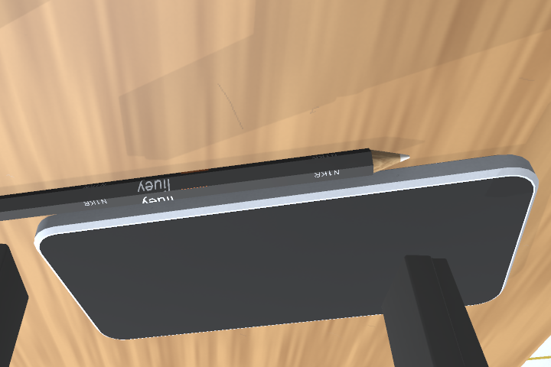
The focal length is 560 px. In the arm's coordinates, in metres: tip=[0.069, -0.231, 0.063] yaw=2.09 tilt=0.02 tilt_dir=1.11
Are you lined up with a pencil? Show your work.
Pencil: at (169, 186)
Where the gripper would land: (209, 193)
Error right in the image: about -0.012 m
Error up in the image: about 0.002 m
Image right, in the arm's axes = (cos(yaw), sin(yaw)) = (cos(2.09), sin(2.09)) = (-0.496, 0.868)
Image up, in the arm's axes = (-sin(yaw), cos(yaw)) = (-0.868, -0.496)
Move = error right * image right + error up * image up = -0.012 * (-0.496, 0.868) + 0.002 * (-0.868, -0.496) = (0.004, -0.011) m
Target = tip + move = (0.069, -0.231) + (0.004, -0.011) = (0.073, -0.242) m
Distance to move = sqrt(0.004^2 + (-0.011)^2) = 0.012 m
Lined up (within 0.02 m)? 0.012 < 0.02, so yes
